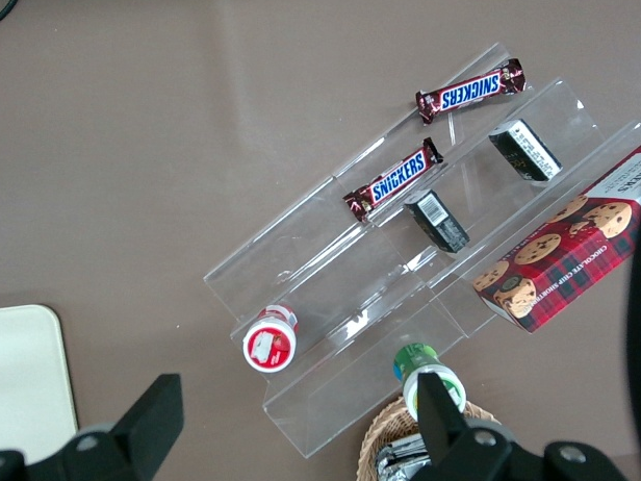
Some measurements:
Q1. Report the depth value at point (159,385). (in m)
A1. 0.129 m

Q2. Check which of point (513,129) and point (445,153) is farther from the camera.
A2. Point (445,153)

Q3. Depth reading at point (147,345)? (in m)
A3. 0.600 m

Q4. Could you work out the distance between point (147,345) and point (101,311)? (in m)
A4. 0.079 m

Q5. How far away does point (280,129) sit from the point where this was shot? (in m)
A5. 0.574 m

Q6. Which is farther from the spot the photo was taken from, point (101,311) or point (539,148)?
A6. Point (101,311)

